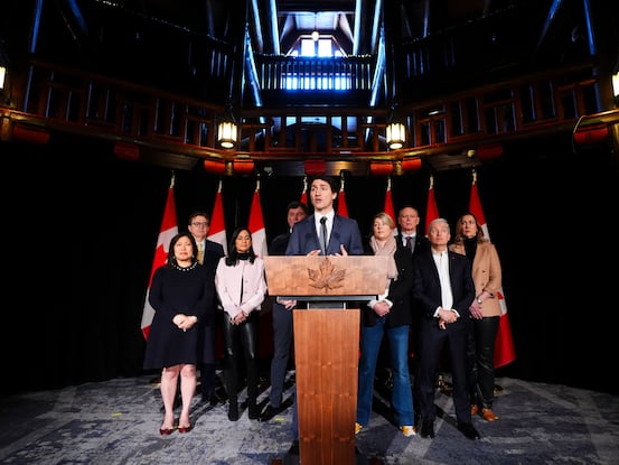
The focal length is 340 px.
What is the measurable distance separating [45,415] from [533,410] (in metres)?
4.24

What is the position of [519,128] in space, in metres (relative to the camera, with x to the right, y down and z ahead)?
(2.42, -1.20, 3.90)

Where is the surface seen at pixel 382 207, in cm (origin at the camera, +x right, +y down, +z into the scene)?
(102, -35, 476)

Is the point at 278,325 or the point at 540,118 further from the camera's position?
the point at 540,118

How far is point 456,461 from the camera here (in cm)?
211

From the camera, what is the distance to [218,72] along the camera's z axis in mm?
6556

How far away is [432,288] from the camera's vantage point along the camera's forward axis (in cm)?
249

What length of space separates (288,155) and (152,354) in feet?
9.35

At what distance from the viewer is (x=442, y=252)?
2.58m

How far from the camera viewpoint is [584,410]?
298 centimetres

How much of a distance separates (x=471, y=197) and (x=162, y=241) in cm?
373

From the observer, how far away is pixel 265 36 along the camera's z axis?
25.6 feet

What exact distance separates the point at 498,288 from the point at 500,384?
148 cm

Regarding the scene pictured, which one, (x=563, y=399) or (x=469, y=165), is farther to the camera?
(x=469, y=165)

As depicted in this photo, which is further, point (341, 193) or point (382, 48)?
point (382, 48)

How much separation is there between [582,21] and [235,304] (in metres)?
6.27

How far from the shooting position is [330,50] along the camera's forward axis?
9025 millimetres

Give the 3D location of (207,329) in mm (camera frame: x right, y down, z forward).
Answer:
(-831, 794, 2758)

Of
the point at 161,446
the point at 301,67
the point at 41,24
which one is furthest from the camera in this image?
the point at 301,67

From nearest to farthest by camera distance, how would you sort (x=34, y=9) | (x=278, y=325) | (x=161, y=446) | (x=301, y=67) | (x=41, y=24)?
(x=161, y=446) → (x=278, y=325) → (x=34, y=9) → (x=41, y=24) → (x=301, y=67)

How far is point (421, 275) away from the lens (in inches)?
101

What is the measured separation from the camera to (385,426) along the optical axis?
8.50 ft

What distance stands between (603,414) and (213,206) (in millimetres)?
4644
